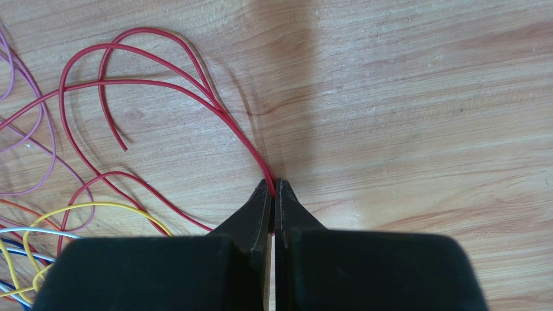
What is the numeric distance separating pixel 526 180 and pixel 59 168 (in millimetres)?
248

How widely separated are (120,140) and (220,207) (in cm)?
6.3

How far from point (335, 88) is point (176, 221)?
4.65 inches

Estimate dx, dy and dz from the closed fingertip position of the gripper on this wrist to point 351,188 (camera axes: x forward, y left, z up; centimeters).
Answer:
(0.1, -4.3, -0.1)

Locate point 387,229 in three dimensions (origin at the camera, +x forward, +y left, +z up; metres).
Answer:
(0.164, -0.068, -0.044)

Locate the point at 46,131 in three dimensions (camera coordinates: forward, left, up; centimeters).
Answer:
(13.8, 11.4, 1.2)

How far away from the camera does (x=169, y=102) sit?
12.9 centimetres

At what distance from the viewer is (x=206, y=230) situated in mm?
168

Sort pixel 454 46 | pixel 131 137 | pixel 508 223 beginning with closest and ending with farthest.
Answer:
pixel 454 46 → pixel 131 137 → pixel 508 223

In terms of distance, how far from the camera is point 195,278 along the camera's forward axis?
0.103 ft

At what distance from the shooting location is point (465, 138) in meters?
0.13

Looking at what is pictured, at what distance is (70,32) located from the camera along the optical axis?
115mm

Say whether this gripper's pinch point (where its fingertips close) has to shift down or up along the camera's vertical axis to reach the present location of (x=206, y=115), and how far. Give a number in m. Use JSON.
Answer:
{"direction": "up", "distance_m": 0.035}

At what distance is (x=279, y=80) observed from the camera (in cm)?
12.2

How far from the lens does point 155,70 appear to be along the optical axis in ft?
0.40

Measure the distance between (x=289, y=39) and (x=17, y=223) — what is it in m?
0.20

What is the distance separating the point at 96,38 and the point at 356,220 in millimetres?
157

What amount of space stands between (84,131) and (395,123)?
0.15 meters

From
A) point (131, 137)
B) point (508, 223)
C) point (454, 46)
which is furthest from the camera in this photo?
point (508, 223)

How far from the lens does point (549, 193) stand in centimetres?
14.7

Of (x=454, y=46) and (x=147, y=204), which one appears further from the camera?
(x=147, y=204)

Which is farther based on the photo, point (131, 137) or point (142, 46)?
point (131, 137)

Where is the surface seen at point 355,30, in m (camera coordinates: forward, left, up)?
(0.111, -0.033, 0.049)

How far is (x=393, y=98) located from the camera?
12.4cm

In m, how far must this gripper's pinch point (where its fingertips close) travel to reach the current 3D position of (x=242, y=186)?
0.02

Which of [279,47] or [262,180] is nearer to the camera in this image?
[279,47]

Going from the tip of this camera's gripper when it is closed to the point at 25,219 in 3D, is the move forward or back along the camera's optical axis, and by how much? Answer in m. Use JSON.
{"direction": "forward", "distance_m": 0.021}
